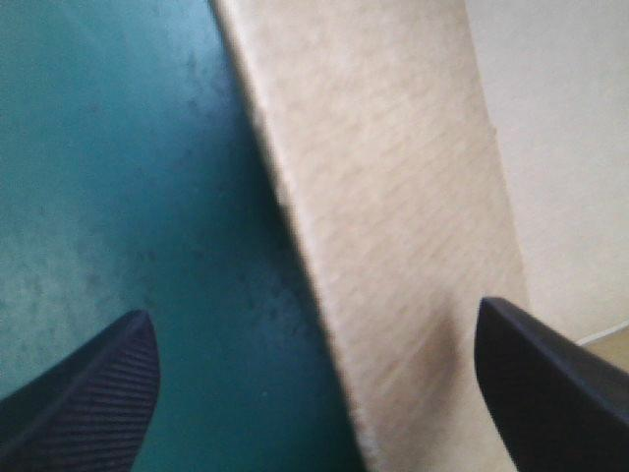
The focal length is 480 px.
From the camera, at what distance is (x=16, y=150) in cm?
18.5

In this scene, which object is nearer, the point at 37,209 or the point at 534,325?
the point at 534,325

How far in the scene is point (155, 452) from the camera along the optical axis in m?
0.209

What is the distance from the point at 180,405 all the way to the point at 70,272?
0.072 meters

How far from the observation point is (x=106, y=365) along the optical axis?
9.3cm

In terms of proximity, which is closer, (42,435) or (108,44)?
(42,435)

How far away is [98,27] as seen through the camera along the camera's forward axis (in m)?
0.184

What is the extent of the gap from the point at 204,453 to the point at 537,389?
16.5cm

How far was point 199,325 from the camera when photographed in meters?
0.206

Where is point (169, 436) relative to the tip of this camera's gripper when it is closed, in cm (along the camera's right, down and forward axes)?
(-6.2, 6.4, 8.9)

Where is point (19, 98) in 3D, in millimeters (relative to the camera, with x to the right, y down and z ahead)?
(-108, -42, 183)

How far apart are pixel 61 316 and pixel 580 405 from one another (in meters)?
0.189

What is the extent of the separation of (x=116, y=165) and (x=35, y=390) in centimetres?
12.2

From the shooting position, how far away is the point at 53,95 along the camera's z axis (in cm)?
18.4

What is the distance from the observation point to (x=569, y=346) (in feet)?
0.301

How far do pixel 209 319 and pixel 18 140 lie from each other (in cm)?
10.1

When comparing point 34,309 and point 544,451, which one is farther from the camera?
point 34,309

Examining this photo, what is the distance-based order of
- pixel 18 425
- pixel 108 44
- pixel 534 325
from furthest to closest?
pixel 108 44, pixel 534 325, pixel 18 425

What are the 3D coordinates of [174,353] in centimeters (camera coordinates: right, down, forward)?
(-5.7, 6.0, 20.5)

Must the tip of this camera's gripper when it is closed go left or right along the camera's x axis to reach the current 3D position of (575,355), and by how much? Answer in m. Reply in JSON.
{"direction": "right", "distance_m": 0.046}

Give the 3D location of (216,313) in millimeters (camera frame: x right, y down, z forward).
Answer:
(-40, 43, 206)

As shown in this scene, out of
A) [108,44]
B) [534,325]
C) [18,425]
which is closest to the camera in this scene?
[18,425]

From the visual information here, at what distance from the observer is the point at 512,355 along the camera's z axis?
3.94 inches

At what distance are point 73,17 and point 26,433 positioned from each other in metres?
0.162

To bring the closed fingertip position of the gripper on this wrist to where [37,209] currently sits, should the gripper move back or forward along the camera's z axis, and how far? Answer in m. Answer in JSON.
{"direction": "forward", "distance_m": 0.070}

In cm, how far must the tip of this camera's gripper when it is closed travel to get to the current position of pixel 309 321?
9.3

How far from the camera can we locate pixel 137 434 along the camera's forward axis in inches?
4.19
